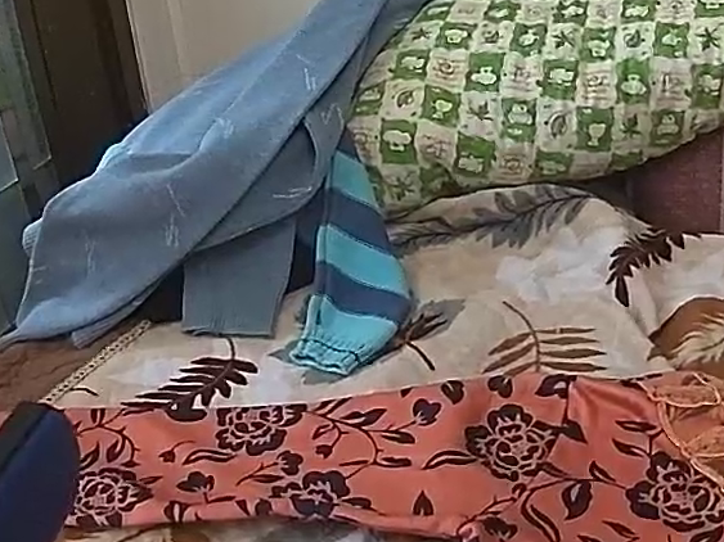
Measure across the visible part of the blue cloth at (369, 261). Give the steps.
Physical span ≈ 8.3 cm
Endpoints: (315, 249), (403, 270)
Span in the image = √((403 − 315)² + (270 − 249)²) = 90 px
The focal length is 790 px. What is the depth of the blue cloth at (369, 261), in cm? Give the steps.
Distance = focal length × physical span / span in the image = 790 × 8.3 / 90 = 72.9 cm
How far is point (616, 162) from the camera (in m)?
0.765
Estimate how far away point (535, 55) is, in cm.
77.3
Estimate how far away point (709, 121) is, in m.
0.741
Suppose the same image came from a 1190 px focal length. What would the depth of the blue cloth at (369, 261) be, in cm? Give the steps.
Distance = focal length × physical span / span in the image = 1190 × 8.3 / 90 = 109.7 cm
